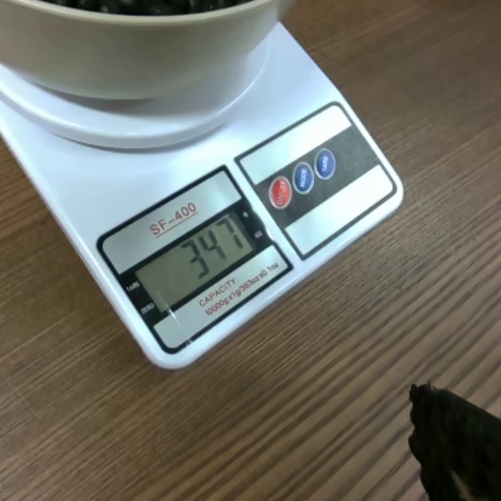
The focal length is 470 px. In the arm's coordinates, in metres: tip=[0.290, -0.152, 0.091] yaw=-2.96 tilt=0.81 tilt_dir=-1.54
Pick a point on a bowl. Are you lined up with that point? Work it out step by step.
Bowl: pixel (96, 56)
Spot straight below the gripper: (164, 410)
Gap right in the picture ~ -0.032 m
Gap up in the picture ~ 0.098 m
Picture right, in the arm's axes = (cos(yaw), sin(yaw)) = (cos(-2.96), sin(-2.96)) = (-0.984, -0.181)
Picture up, in the arm's axes = (-sin(yaw), cos(yaw)) = (0.181, -0.984)
Move = gap right * picture right + gap up * picture up = -0.032 * (-0.984, -0.181) + 0.098 * (0.181, -0.984) = (0.049, -0.091) m
Goal = tip + move = (0.290, -0.152) + (0.049, -0.091) = (0.339, -0.243) m
Length of the move = sqrt(0.049**2 + (-0.091)**2) = 0.103 m
Lined up (within 0.02 m)? 0.103 >= 0.02, so no
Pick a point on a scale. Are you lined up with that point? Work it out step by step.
Scale: pixel (213, 186)
Spot straight below the gripper: (164, 410)
Gap right in the picture ~ 0.016 m
Gap up in the picture ~ 0.094 m
Picture right, in the arm's axes = (cos(yaw), sin(yaw)) = (cos(-2.96), sin(-2.96)) = (-0.984, -0.181)
Picture up, in the arm's axes = (-sin(yaw), cos(yaw)) = (0.181, -0.984)
Move = gap right * picture right + gap up * picture up = 0.016 * (-0.984, -0.181) + 0.094 * (0.181, -0.984) = (0.001, -0.095) m
Goal = tip + move = (0.290, -0.152) + (0.001, -0.095) = (0.291, -0.247) m
Length of the move = sqrt(0.001**2 + (-0.095)**2) = 0.095 m
Lined up (within 0.02 m)? 0.095 >= 0.02, so no
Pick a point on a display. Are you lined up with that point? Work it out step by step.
Display: pixel (203, 253)
Spot straight below the gripper: (164, 410)
Gap right in the picture ~ 0.013 m
Gap up in the picture ~ 0.063 m
Picture right, in the arm's axes = (cos(yaw), sin(yaw)) = (cos(-2.96), sin(-2.96)) = (-0.984, -0.181)
Picture up, in the arm's axes = (-sin(yaw), cos(yaw)) = (0.181, -0.984)
Move = gap right * picture right + gap up * picture up = 0.013 * (-0.984, -0.181) + 0.063 * (0.181, -0.984) = (-0.001, -0.064) m
Goal = tip + move = (0.290, -0.152) + (-0.001, -0.064) = (0.289, -0.216) m
Length of the move = sqrt((-0.001)**2 + (-0.064)**2) = 0.064 m
Lined up (within 0.02 m)? 0.064 >= 0.02, so no
